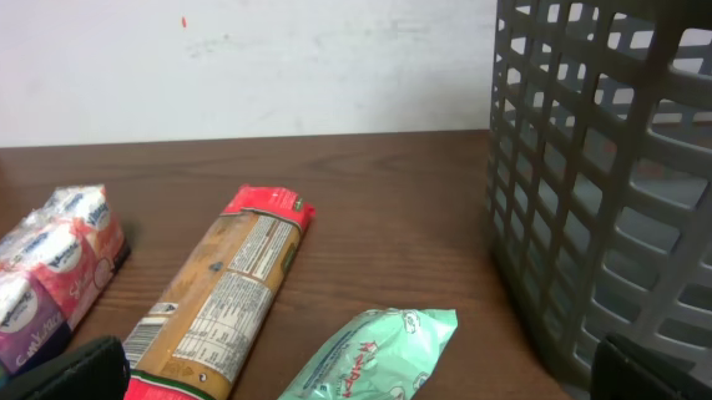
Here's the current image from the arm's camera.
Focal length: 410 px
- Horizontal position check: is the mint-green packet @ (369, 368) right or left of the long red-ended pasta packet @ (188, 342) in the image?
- right
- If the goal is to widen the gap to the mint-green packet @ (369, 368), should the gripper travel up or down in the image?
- up
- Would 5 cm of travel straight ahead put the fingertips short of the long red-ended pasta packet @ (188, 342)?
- yes
